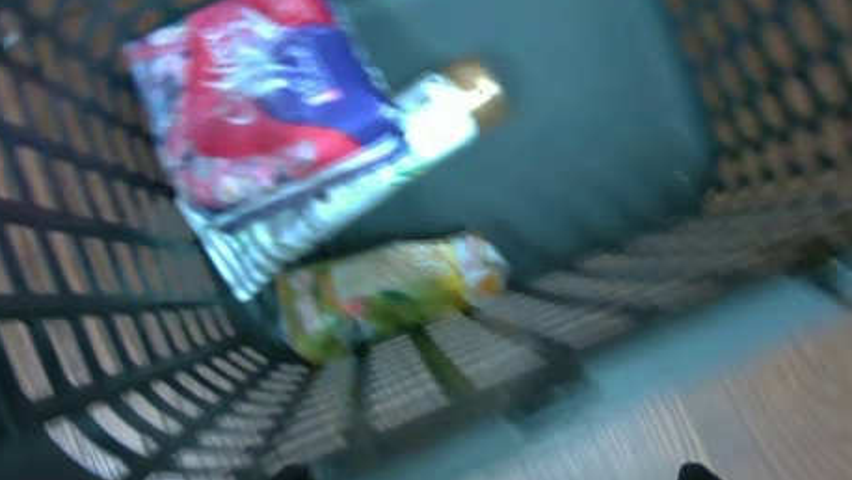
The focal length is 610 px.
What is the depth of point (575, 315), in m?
0.250
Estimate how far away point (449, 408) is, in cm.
17.9
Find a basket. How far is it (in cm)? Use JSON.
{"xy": [828, 86], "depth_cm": 33.4}
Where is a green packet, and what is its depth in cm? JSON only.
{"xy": [358, 298], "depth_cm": 34.8}
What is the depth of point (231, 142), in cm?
31.7
